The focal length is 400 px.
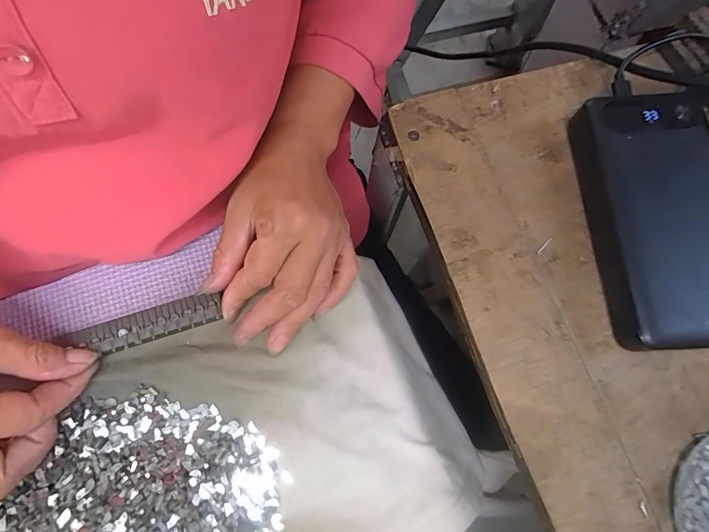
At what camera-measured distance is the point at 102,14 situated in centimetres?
14.1

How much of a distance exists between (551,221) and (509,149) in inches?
2.19

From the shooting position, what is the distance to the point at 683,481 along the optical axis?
214 millimetres

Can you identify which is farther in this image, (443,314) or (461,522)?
(443,314)

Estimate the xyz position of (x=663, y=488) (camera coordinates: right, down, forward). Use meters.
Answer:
(0.163, 0.118, 0.218)

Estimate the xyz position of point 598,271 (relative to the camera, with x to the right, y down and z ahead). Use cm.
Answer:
(14.9, 0.4, 25.1)

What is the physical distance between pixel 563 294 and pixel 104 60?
25.9 centimetres

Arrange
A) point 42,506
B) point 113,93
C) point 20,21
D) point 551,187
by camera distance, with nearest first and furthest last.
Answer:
point 20,21 < point 113,93 < point 42,506 < point 551,187

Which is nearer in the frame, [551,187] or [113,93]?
[113,93]

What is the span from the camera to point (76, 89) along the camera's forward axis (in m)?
0.159

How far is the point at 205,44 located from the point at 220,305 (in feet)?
0.472

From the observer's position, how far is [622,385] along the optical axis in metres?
0.230

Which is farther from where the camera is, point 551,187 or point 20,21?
point 551,187

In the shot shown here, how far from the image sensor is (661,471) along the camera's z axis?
0.722 feet

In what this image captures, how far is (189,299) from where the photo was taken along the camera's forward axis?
24.9cm

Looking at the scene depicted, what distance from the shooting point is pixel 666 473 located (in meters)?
0.220

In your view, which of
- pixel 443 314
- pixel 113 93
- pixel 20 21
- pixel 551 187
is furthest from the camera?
pixel 443 314

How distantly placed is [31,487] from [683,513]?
340 millimetres

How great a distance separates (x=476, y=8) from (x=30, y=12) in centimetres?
155.1

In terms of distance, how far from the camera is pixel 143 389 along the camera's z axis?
0.239m

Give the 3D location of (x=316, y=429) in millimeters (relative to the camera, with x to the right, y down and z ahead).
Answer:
(-23, 98, 240)

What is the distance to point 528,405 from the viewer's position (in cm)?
22.5
